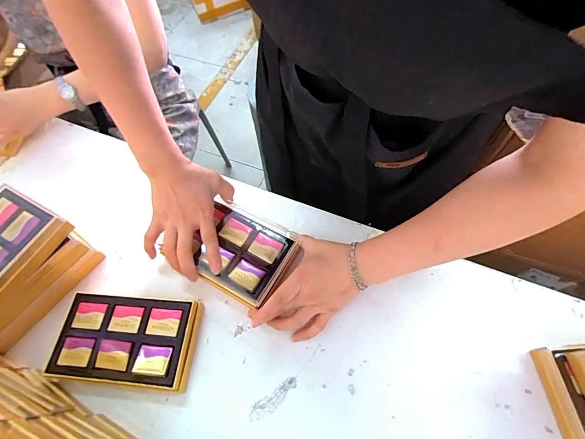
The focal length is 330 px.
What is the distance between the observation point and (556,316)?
0.412 m

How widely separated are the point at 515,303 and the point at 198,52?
2.046m

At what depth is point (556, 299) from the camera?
418mm

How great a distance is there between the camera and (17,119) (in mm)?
571

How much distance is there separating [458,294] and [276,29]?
38.9 centimetres

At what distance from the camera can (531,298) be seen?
42.0 centimetres

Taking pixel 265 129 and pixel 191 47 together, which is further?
pixel 191 47

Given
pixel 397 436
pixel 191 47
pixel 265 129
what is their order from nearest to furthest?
pixel 397 436, pixel 265 129, pixel 191 47

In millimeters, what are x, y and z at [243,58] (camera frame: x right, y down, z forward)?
(-275, -901, 1859)

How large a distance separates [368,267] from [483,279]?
0.602 ft

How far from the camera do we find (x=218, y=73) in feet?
6.075

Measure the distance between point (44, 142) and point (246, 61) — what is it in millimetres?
1416

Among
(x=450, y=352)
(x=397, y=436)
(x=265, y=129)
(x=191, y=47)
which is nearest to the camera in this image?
(x=397, y=436)

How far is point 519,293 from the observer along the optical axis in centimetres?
42.7

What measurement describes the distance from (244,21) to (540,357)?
2202 mm

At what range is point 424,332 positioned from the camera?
41.9 centimetres

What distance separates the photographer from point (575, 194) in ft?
0.816

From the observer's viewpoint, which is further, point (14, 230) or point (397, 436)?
point (14, 230)

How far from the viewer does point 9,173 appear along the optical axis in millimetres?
591

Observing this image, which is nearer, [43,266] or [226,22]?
[43,266]

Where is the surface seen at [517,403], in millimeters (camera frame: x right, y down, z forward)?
(249, 204, 368)

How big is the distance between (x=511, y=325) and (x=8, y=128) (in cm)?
82.1

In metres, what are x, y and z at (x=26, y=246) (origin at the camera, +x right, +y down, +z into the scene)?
(-0.316, 0.032, 0.395)
